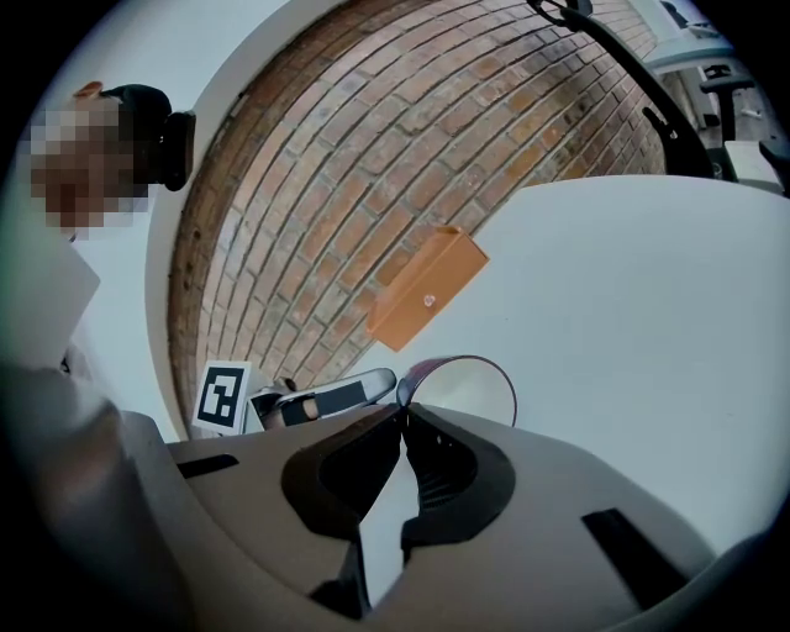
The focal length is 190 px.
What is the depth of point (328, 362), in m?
0.541
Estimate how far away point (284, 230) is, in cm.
37.4
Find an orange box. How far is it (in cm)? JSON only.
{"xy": [448, 262], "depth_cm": 28.6}
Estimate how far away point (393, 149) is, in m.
0.316
